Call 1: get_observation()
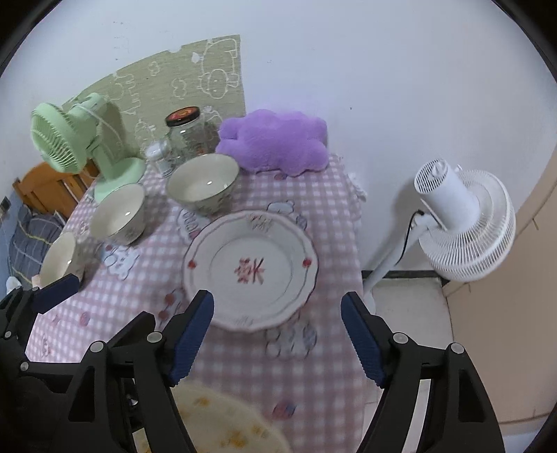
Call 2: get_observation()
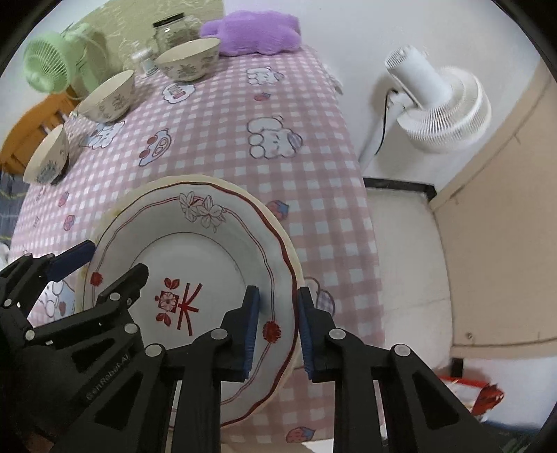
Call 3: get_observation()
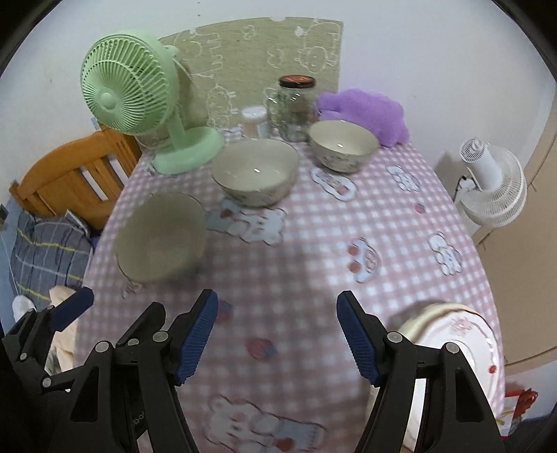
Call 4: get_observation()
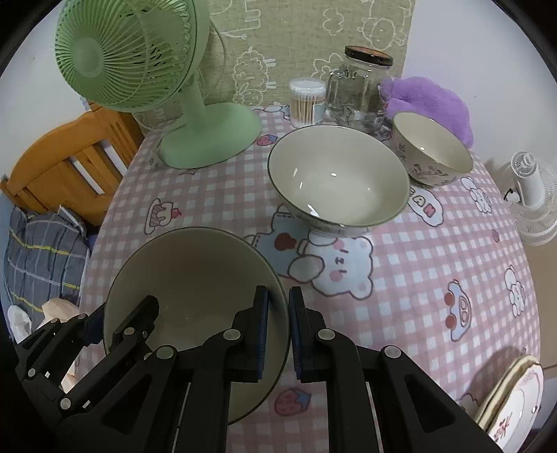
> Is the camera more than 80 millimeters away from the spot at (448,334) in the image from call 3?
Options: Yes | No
Yes
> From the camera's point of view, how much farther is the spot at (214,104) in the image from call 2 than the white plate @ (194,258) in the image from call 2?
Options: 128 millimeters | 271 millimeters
128 millimeters
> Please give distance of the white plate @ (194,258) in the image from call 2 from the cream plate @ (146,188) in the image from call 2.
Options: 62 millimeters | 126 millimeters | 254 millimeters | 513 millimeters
62 millimeters
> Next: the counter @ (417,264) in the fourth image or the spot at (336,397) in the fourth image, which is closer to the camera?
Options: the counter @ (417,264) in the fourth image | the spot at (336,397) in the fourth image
the spot at (336,397) in the fourth image
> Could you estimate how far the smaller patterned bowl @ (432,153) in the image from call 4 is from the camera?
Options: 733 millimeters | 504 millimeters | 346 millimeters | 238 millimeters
238 millimeters
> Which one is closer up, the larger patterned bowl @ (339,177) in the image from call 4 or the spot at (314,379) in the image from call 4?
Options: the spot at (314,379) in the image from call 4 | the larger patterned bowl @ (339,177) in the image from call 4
the spot at (314,379) in the image from call 4
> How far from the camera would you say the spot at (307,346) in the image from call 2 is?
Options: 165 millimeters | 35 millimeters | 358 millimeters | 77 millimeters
77 millimeters
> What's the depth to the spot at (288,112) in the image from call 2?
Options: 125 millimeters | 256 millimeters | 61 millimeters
256 millimeters
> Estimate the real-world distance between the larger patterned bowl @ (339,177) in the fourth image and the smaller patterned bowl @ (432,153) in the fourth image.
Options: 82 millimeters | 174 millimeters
174 millimeters
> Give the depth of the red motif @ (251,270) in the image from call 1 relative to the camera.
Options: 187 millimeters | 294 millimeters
294 millimeters
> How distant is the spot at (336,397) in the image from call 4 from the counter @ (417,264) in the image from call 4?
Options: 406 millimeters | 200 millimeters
200 millimeters
